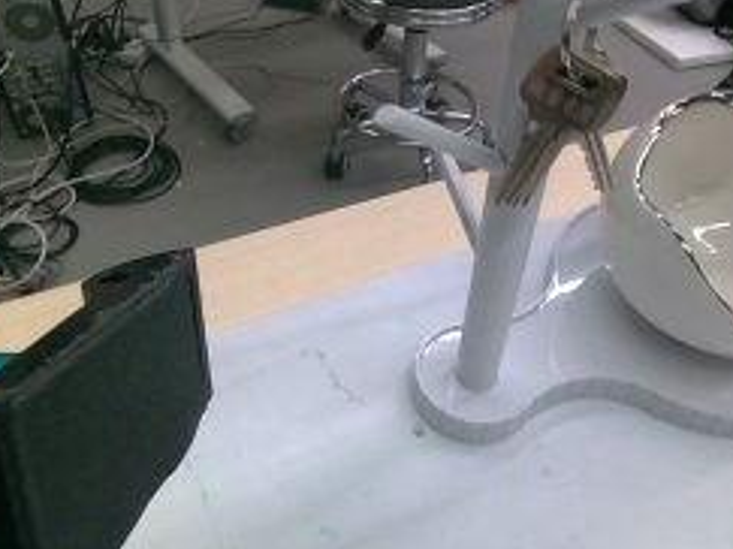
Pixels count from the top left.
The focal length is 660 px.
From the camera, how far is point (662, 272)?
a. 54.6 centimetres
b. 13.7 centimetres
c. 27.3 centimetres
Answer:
c
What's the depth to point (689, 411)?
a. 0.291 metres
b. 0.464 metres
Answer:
a
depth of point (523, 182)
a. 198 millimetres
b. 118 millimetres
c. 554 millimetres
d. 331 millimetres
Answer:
a
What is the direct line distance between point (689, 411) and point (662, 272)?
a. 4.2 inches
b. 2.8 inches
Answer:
b
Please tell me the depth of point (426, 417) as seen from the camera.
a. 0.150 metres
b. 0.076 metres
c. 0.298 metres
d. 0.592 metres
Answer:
c
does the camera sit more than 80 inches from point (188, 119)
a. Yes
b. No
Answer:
b
